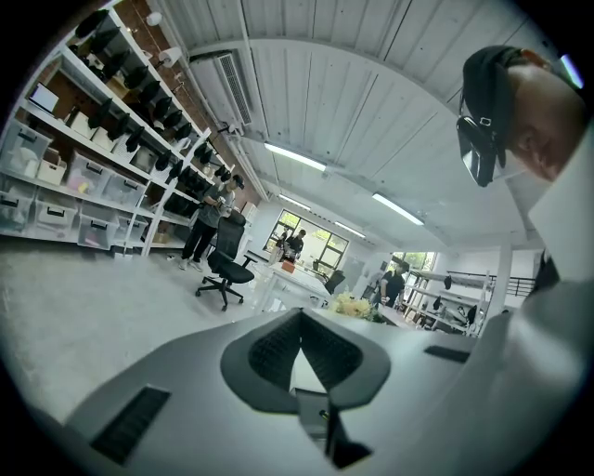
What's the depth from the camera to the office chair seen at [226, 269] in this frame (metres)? About 1.538 m
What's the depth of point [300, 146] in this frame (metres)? About 2.444 m
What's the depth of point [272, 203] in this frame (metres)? About 5.024 m
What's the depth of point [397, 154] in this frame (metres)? About 1.565 m
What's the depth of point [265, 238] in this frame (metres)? About 4.947 m
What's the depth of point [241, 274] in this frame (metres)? About 1.641 m
